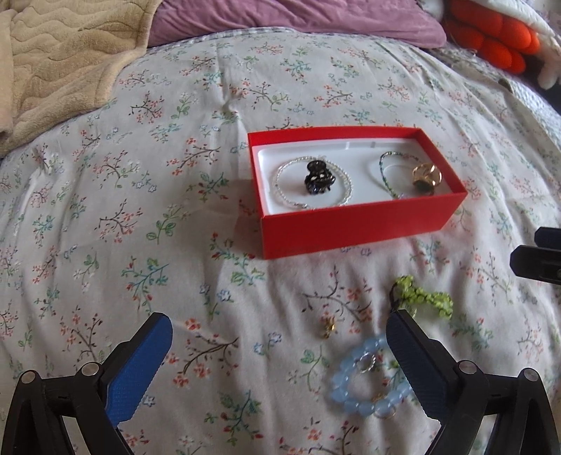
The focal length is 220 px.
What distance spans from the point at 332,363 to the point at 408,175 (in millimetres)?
181

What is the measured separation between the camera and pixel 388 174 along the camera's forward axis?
21.9cm

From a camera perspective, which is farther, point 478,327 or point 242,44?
point 242,44

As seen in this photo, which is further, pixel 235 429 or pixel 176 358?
pixel 176 358

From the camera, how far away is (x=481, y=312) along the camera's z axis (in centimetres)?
17.7

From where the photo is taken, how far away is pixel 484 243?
211 mm

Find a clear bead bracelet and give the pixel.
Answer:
(276,178)

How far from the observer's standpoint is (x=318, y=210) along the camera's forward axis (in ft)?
0.55

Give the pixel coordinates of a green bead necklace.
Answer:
(382, 171)

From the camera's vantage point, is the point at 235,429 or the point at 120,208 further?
the point at 120,208

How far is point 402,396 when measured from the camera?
0.15 metres

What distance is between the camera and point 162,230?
215 millimetres

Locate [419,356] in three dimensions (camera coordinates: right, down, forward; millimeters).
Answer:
(48, 42, 73)

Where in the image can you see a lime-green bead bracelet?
(424, 298)

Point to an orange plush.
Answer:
(491, 35)

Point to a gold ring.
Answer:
(425, 174)

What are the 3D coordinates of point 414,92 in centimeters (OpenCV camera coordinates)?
(22.7, -24.3, 34.5)

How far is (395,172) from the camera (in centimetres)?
22.1

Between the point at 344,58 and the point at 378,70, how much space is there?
63 mm

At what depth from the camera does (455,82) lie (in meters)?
0.35

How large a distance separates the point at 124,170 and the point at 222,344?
22.8 cm

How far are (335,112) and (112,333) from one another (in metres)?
0.35

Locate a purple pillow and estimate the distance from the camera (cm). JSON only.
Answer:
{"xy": [298, 17], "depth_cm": 44.6}
